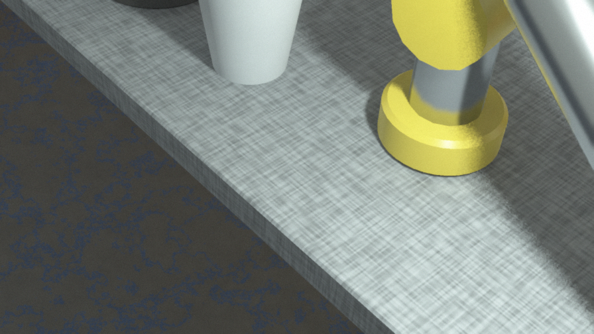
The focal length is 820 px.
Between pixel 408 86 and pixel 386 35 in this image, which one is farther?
pixel 386 35

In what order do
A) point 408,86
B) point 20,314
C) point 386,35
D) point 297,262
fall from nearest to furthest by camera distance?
point 297,262, point 408,86, point 386,35, point 20,314

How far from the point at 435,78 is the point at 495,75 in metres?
0.146

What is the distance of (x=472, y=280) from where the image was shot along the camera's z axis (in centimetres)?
53.9

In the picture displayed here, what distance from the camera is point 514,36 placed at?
2.435 feet

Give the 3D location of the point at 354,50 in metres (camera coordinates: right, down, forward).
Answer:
(0.050, -0.102, 0.715)

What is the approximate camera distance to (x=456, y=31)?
52.4cm

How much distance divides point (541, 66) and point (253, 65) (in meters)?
0.269

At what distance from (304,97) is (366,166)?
0.297 ft

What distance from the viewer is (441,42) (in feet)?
1.761

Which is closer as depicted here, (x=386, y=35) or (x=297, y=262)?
(x=297, y=262)

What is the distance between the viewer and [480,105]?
594 mm

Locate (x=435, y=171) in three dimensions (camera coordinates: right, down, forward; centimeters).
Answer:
(10.2, 0.4, 60.1)

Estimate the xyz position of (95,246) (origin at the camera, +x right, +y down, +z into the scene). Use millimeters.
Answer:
(-425, 168, 1726)

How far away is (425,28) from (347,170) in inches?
4.96

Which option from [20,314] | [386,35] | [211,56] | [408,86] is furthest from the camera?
[20,314]

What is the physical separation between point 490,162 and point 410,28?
0.131 metres

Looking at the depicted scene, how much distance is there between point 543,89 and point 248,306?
1.052 m

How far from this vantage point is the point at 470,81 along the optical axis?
56.9cm

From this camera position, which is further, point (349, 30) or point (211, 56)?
point (349, 30)

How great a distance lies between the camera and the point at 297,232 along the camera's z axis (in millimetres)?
562

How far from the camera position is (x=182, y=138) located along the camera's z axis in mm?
624

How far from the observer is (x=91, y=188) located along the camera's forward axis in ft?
6.058
